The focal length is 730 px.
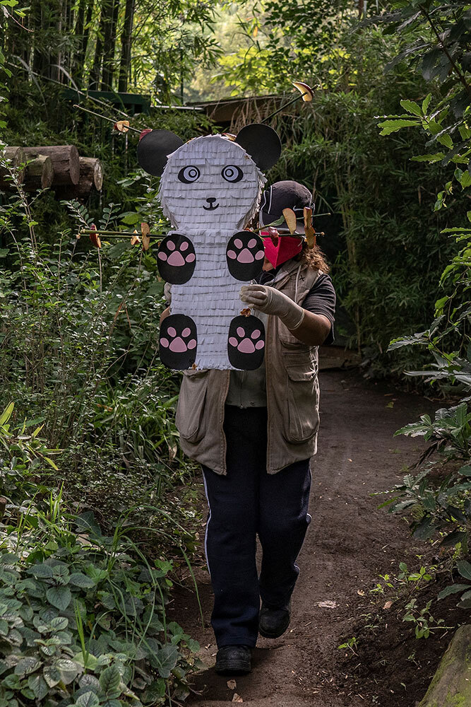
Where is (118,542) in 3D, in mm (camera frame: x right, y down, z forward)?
(-396, 642, 2492)

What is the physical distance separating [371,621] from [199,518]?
115 centimetres

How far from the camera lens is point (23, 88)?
513cm

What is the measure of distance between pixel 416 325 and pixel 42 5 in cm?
369

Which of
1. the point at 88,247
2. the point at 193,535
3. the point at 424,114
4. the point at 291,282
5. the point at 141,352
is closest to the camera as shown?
the point at 424,114

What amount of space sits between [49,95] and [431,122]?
4065mm

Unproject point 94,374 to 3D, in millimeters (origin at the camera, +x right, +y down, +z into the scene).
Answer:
(-578, 86, 3016)

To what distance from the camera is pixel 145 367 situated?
4207 millimetres

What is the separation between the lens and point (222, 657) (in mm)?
2311

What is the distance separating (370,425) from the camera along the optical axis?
5.51 metres

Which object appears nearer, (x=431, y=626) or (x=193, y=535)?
(x=431, y=626)

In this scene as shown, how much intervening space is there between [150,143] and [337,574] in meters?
1.98

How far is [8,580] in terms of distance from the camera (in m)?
1.95

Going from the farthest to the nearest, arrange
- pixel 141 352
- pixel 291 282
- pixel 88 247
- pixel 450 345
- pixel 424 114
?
pixel 450 345, pixel 88 247, pixel 141 352, pixel 291 282, pixel 424 114

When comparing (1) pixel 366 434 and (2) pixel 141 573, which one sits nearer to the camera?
(2) pixel 141 573

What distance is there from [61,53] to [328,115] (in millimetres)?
2590

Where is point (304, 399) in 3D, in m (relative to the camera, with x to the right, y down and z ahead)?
(0.22, 0.15, 2.35)

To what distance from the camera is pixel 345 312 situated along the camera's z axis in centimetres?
744

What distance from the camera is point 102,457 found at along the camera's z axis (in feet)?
9.97

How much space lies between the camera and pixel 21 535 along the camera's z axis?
2285 millimetres

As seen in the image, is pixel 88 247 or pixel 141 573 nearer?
pixel 141 573

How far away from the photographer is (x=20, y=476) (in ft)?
8.55

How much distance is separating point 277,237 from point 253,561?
104 centimetres
